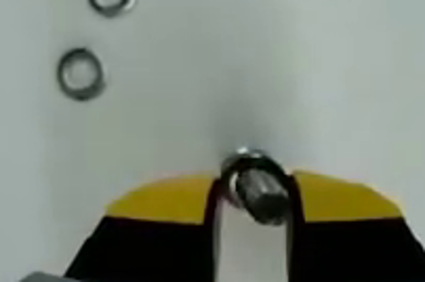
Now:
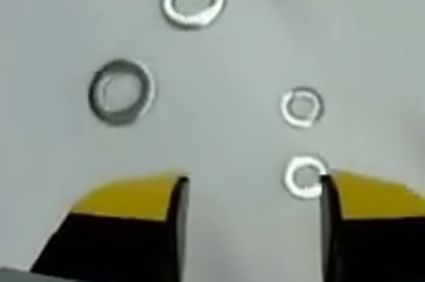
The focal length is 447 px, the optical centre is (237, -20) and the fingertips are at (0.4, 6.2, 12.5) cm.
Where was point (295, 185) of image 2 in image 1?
[69, 78]
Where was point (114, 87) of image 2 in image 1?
out of view
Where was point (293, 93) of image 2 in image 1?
out of view
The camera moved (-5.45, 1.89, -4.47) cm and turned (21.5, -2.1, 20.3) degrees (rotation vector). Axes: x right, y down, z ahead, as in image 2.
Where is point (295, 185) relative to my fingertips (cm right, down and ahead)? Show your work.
Same point in image 1: (69, 78)
Lens distortion: too large to triangulate
Depth ≈ 17.3 cm
Right of the camera ≈ 2.4 cm
Down from the camera ≈ 8.6 cm
From the fingertips = (right, down, depth) - fingertips = (2.4, 8.6, 17.3) - (0.4, 6.2, 12.5) = (2.0, 2.4, 4.8) cm
Between the fingers? no
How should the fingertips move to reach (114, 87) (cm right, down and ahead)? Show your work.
Same point in image 1: out of view, so can't triangulate
Depth ≈ 21.4 cm
Right of the camera ≈ -6.2 cm
Down from the camera ≈ 5.4 cm
From the fingertips = (right, down, depth) - fingertips = (-6.2, 5.4, 21.4) - (0.4, 6.2, 12.5) = (-6.6, -0.8, 8.9) cm
Between the fingers? no
